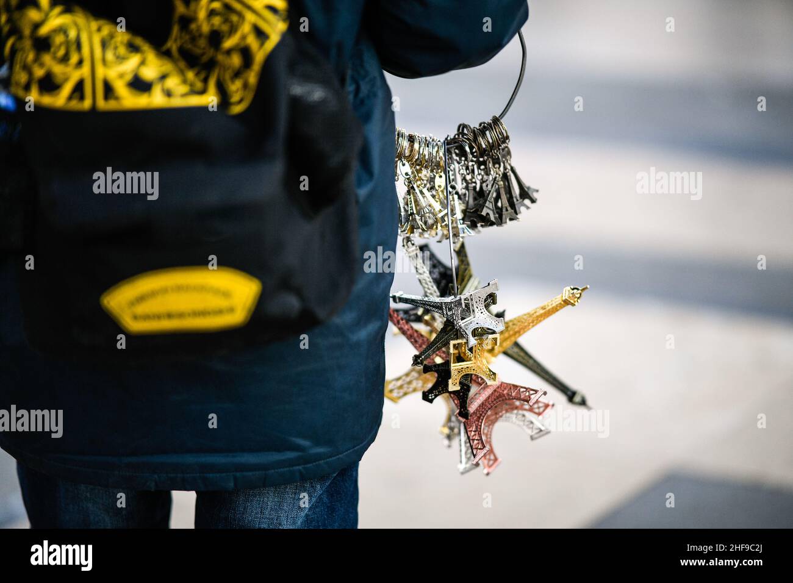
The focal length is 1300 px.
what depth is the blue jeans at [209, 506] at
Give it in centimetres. It's 151.5 centimetres away.
